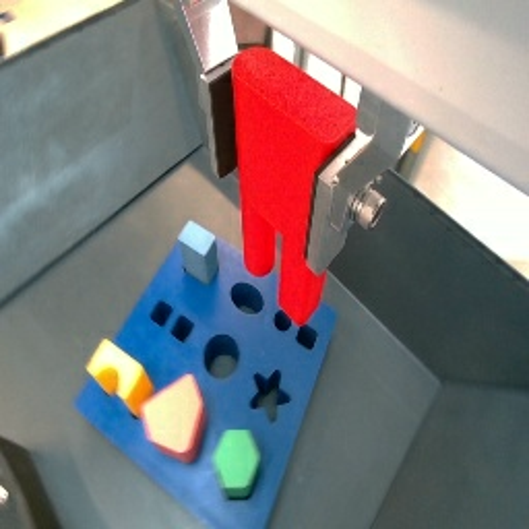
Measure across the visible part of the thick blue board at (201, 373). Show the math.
True size ~ 22.5 cm
Opposite edges: (124, 325), (296, 433)
Size in the image = sqrt((296 - 124)**2 + (433 - 325)**2) = 203 px
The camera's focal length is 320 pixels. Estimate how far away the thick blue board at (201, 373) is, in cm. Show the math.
Distance = focal length * true size / size in the image = 320 * 22.5 / 203 = 35.5 cm
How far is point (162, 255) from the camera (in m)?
0.501
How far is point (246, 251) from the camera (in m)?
0.194
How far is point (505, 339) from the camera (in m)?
0.353
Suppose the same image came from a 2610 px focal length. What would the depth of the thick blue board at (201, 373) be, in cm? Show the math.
Distance = focal length * true size / size in the image = 2610 * 22.5 / 203 = 289.3 cm
